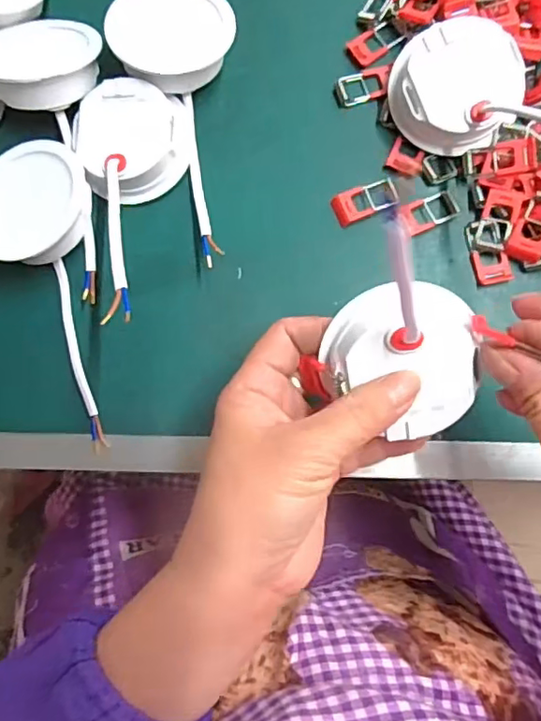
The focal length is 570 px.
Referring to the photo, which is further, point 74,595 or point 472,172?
point 74,595

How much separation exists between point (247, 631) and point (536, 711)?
0.562ft

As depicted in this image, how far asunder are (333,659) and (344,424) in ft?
0.463

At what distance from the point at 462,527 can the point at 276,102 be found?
13.00 inches

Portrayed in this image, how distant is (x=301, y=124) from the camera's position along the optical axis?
33.9 centimetres

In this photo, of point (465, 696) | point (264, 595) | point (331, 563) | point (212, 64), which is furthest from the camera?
point (331, 563)

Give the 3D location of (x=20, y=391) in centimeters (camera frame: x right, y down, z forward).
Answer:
(-14.5, 1.8, 32.7)

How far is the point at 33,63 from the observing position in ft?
0.996

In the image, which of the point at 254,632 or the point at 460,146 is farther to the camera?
the point at 460,146

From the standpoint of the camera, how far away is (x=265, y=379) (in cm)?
25.3

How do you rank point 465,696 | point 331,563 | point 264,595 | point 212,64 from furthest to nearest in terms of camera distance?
point 331,563, point 212,64, point 465,696, point 264,595

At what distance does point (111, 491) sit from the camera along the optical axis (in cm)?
42.9

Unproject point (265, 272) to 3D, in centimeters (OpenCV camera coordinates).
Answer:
(-0.3, -5.1, 33.0)

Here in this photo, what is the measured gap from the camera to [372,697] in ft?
0.812

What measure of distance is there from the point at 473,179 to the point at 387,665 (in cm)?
26.2

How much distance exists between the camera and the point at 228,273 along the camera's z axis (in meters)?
0.331

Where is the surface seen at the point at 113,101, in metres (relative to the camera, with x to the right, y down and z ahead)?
(-0.088, -0.146, 0.315)

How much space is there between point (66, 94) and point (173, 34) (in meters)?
0.070

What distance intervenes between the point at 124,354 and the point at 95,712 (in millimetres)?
175

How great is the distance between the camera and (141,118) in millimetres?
316

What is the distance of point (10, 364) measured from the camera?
328mm

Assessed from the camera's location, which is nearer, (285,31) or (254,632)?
(254,632)

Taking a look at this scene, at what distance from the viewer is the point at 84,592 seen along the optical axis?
0.380 meters
